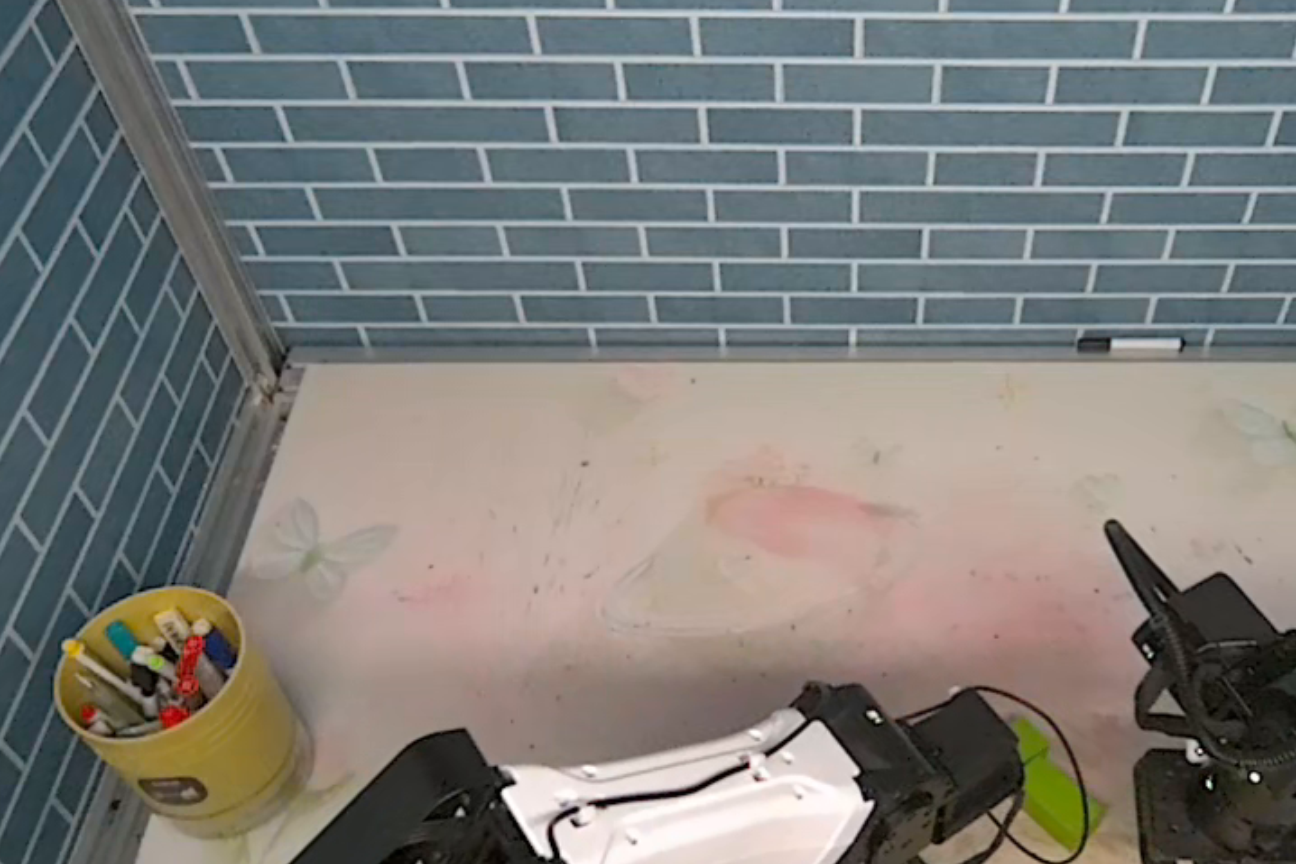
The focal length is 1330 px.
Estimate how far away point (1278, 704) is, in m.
0.622
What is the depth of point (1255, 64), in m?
1.040
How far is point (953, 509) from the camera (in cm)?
112.3
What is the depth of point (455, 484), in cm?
114.8
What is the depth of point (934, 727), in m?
0.722
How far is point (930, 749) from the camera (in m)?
0.714
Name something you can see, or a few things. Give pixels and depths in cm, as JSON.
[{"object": "yellow pen cup", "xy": [165, 688], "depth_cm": 89.9}]
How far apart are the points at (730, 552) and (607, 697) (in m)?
0.154
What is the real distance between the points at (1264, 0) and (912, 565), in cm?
51.1
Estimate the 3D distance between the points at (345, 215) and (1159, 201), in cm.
70.1
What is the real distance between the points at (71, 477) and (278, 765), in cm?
27.2
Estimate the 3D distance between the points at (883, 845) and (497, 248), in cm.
74.2
